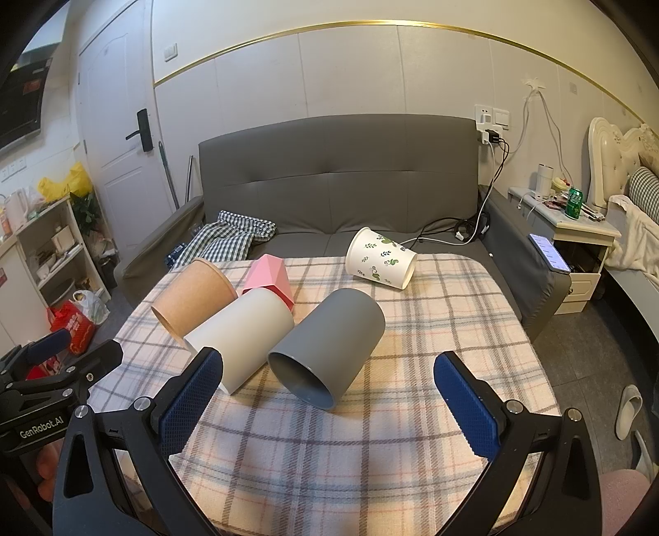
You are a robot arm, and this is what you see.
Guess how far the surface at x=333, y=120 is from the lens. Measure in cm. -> 79 cm or so.
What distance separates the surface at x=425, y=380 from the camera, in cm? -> About 22 cm.
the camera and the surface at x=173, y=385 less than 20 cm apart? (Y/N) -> Y
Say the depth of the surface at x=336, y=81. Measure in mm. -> Estimated at 774 mm.
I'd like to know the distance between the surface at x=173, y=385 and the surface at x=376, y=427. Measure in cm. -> About 17 cm.
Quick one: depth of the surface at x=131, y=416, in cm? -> About 5 cm from the camera.
